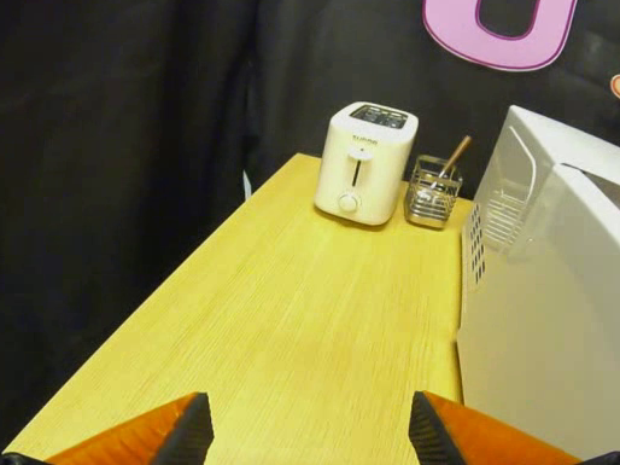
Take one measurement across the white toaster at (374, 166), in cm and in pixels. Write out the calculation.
Real size ≈ 12.1 cm
Edge pixels: (323, 152), (403, 174)
Apparent size = √((403 − 323)² + (174 − 152)²) = 83 px
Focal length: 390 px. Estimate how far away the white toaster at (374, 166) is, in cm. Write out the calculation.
Depth = focal length × real size / apparent size = 390 × 12.1 / 83 = 56.9 cm
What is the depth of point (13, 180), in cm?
30.9
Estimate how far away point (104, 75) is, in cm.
38.5
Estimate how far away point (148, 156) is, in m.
0.532
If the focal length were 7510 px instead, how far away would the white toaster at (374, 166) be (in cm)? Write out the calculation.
Depth = focal length × real size / apparent size = 7510 × 12.1 / 83 = 1094.8 cm
